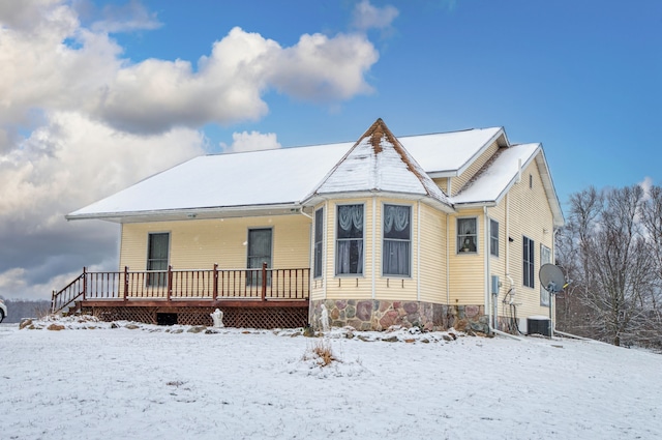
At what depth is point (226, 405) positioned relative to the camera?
30.2 feet

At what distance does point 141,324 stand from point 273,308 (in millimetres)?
4046

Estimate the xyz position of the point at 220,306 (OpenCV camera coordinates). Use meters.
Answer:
(-3.22, 2.54, 21.48)

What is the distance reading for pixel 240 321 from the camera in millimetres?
21656

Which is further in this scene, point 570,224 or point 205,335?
point 570,224

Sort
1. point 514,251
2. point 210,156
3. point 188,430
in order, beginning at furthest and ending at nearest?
point 210,156 → point 514,251 → point 188,430

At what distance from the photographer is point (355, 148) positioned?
65.1 ft

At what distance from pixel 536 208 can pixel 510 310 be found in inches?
201

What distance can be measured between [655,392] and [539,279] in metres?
11.6

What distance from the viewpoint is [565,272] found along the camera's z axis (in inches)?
1727

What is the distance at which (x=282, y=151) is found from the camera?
91.0 ft

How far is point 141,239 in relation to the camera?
2428 cm

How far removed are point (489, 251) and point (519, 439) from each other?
1194cm

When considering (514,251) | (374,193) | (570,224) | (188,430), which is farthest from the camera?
(570,224)

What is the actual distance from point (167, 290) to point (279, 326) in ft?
13.5

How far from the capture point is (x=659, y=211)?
38250 mm

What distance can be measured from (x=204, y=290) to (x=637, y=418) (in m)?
15.4

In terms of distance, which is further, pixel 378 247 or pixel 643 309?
pixel 643 309

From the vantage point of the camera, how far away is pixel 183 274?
76.6 feet

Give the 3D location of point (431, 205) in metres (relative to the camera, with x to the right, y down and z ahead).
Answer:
(2.62, -0.38, 19.06)

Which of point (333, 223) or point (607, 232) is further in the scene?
point (607, 232)

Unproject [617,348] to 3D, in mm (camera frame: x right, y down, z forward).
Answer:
(8802, 3947, 22625)

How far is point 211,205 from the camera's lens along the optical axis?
2195cm
